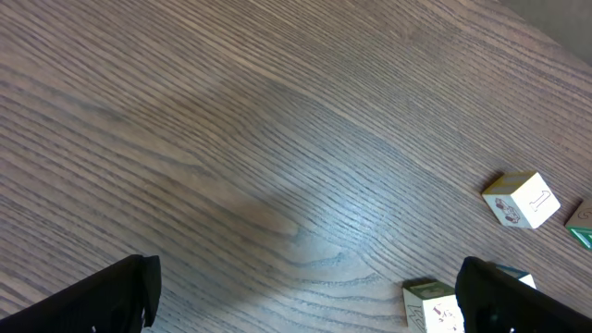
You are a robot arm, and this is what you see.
fingertip-to-white cube seen at (523,203) lateral offset:
Right by 0.162 metres.
the white cube seen at (523,203) along-axis offset from the gripper tips:
0.110 metres.
